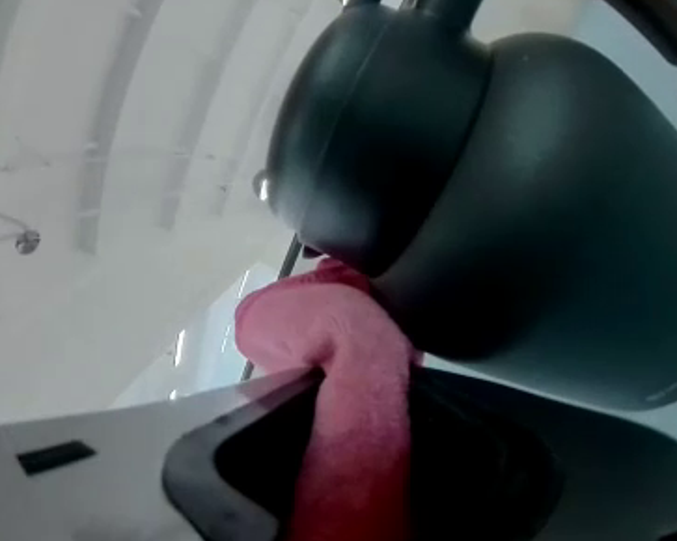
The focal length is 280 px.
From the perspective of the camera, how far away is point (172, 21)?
2.178 m

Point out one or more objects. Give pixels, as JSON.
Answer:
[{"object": "kettle", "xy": [558, 239]}, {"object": "pink cloth", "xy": [338, 379]}]

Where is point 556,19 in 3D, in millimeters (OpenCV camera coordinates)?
(342, -387, 258)

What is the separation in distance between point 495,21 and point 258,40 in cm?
468.9

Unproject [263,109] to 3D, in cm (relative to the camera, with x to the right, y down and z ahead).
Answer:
(-144.0, -291.4, 461.3)

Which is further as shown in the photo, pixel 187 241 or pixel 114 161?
pixel 187 241

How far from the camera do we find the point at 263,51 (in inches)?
146.47

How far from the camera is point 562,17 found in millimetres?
254

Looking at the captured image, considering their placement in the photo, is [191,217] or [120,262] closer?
[120,262]

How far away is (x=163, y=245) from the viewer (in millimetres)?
4062

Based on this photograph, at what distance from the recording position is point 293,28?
3.933 m

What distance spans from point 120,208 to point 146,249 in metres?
0.812

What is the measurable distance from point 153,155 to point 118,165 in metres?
0.577

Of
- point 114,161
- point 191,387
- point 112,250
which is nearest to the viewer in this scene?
point 114,161

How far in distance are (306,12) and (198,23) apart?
236.4cm

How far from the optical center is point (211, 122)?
3.693m

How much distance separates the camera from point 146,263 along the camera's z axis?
361.3cm

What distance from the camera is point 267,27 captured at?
133.52 inches
